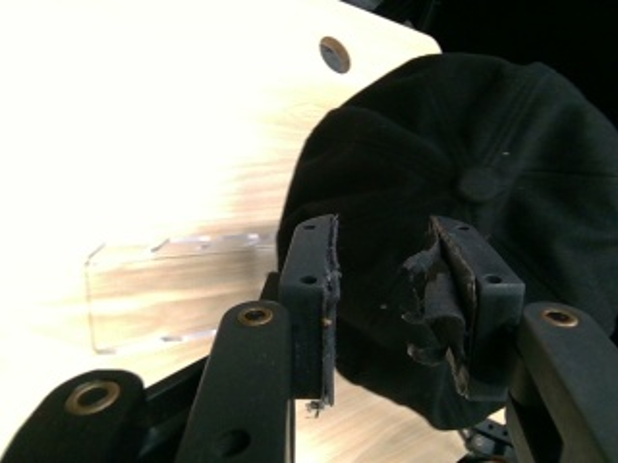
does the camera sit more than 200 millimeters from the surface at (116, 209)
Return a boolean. true
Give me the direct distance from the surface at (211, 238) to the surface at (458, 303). around 311 millimeters
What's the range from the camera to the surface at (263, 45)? around 458 millimeters
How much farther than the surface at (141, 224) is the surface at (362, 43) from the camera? around 219 millimeters
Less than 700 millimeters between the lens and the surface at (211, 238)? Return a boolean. true
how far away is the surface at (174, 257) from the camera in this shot around 349 millimeters
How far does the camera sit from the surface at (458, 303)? around 83 millimeters
